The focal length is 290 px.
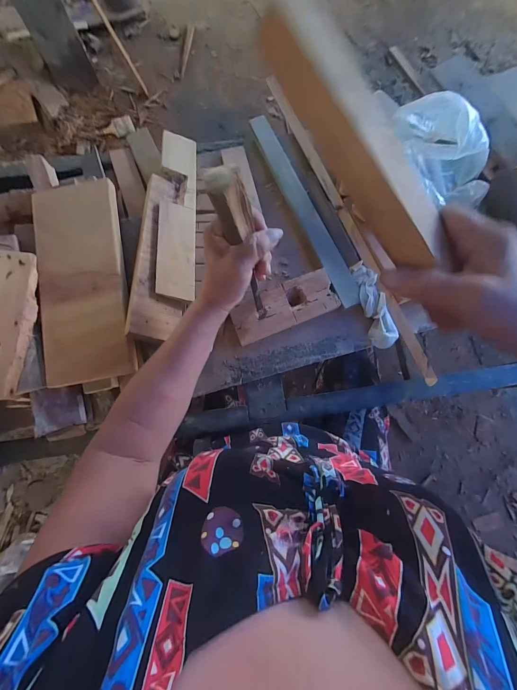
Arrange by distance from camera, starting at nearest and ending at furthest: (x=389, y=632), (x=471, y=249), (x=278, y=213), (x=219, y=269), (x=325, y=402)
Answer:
(x=389, y=632) → (x=471, y=249) → (x=219, y=269) → (x=325, y=402) → (x=278, y=213)

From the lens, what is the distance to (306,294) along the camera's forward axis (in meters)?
0.45

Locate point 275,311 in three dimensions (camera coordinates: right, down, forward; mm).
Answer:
(26, -51, 445)

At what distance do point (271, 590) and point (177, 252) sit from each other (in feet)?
1.26

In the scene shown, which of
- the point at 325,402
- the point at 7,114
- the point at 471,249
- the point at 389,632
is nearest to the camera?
the point at 389,632

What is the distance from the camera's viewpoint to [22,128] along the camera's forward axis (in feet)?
4.39

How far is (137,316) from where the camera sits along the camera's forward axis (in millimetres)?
370

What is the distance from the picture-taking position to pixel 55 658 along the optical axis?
144mm

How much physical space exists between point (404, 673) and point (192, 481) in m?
0.16

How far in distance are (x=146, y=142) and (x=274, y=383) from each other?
484 millimetres

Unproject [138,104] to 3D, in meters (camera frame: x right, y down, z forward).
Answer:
(-0.593, -1.180, 1.438)

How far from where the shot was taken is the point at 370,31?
5.527 feet

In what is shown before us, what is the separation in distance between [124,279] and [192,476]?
288 millimetres

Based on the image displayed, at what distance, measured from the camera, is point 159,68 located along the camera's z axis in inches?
58.16

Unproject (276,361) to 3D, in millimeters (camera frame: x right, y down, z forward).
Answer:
(28, 26, 449)

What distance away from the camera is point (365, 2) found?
163.1 cm

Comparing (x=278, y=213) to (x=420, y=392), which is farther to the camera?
(x=278, y=213)

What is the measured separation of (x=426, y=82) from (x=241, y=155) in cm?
40.4

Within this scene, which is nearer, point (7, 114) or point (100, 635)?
point (100, 635)

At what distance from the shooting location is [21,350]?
370mm

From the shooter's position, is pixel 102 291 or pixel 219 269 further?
pixel 102 291

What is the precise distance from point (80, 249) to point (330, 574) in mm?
449

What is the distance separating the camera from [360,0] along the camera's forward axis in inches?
64.01
